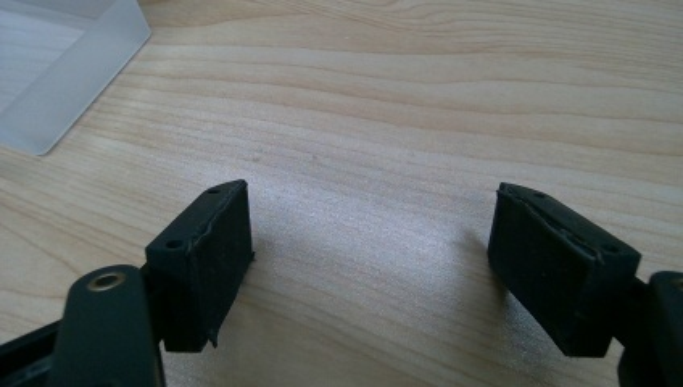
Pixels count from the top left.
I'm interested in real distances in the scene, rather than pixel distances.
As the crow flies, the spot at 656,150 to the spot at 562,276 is 9.3 centimetres.
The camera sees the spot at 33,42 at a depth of 14.6 centimetres.
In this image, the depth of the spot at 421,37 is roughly 14.9 centimetres.
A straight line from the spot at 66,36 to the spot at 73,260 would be 10.5 centimetres long.
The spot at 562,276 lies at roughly 6.6 centimetres from the camera.
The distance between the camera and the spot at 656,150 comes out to 12.1 centimetres.
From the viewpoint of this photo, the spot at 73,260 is 10.2 centimetres away.
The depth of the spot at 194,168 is 11.7 centimetres.
